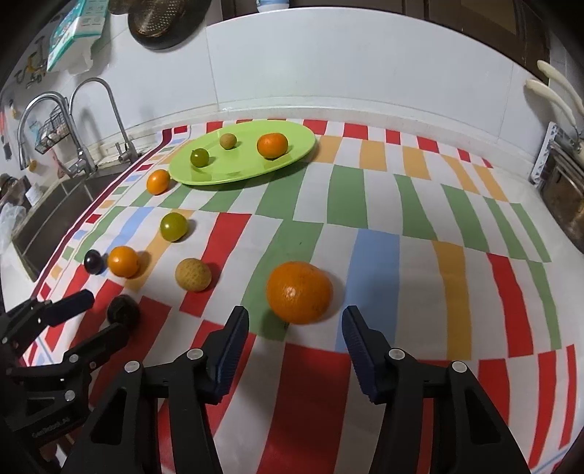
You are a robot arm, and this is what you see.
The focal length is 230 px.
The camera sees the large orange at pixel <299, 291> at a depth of 12.0 cm.
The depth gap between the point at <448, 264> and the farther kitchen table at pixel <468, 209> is 4.6 cm.
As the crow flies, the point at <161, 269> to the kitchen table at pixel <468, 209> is 33.6 cm.
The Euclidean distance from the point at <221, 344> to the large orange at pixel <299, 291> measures 5.2 cm.
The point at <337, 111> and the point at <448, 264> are 31.9 cm apart.
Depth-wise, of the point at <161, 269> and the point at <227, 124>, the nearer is the point at <161, 269>.
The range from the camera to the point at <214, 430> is 9.5 cm.
